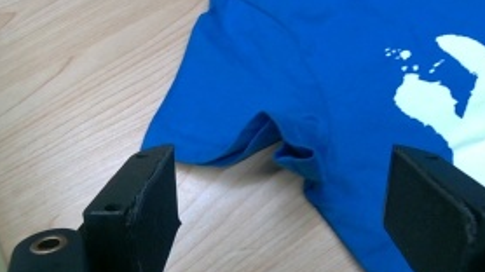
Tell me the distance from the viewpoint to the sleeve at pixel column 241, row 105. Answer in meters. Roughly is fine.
Approx. 0.22 m

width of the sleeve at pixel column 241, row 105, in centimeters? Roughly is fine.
Approx. 9 cm

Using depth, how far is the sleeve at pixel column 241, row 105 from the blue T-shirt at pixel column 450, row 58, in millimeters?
Approx. 127 mm

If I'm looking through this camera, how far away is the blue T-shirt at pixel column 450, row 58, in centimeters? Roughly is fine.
Approx. 22 cm

